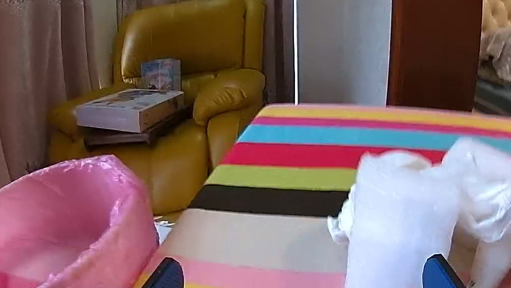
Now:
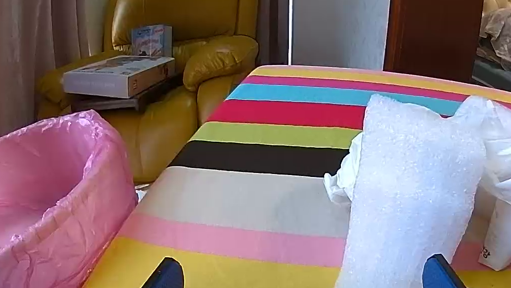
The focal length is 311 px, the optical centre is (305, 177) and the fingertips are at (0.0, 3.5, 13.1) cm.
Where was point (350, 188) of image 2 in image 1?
[348, 232]
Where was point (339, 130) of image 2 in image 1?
[342, 171]
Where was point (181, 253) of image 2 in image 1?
out of view
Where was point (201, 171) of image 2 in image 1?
[217, 213]
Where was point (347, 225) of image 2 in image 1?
[346, 265]
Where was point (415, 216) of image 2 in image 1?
[401, 259]
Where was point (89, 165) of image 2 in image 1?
[116, 211]
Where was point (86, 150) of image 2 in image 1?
[108, 192]
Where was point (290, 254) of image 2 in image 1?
out of view
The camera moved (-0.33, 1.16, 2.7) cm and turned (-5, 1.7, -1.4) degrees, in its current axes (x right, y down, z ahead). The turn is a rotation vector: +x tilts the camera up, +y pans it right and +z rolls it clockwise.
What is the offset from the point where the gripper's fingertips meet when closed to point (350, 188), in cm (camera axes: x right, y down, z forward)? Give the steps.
In image 1: (348, 232)
Lens distortion: small
With the camera's turn undone = (348, 232) rotated by (5, -1.7, 1.4) degrees = (337, 205)
Disparity in y = 205 - 188 = 17 px
Pixels from centre = 205 - 177 = 28 px
Depth = (focal length * move down - pixels from centre * move ahead) / disparity = (311 * 1.16 - 28 * 2.7) / 17 = (360.76 - 75.6) / 17 = 285.16 / 17 = 16.8 cm
Right of the camera = (x - centre x) * depth / focal length = (350 - 305) * 16.8 / 311 = 2.4 cm
Down from the camera = (y - centre y) * depth / focal length = (188 - 177) * 16.8 / 311 = 0.6 cm
From the fingertips = (right, down, depth) - fingertips = (2.4, 0.6, 16.8) - (0.0, 3.5, 13.1) = (2.4, -2.9, 3.7) cm
Between the fingers? no
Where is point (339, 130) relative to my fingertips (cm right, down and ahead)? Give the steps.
In image 1: (342, 171)
Lens distortion: small
With the camera's turn undone = (342, 171) rotated by (5, -1.7, 1.4) degrees = (333, 145)
Disparity in y = 145 - 130 = 15 px
Pixels from centre = 145 - 177 = -32 px
Depth = (focal length * move down - pixels from centre * move ahead) / disparity = (311 * 1.16 - (-32) * 2.7) / 15 = (360.76 - (-86.4)) / 15 = 447.16 / 15 = 29.8 cm
Right of the camera = (x - centre x) * depth / focal length = (339 - 305) * 29.8 / 311 = 3.3 cm
Down from the camera = (y - centre y) * depth / focal length = (130 - 177) * 29.8 / 311 = -4.5 cm
From the fingertips = (right, down, depth) - fingertips = (3.3, -4.5, 29.8) - (0.0, 3.5, 13.1) = (3.3, -8.0, 16.7) cm
Between the fingers? no
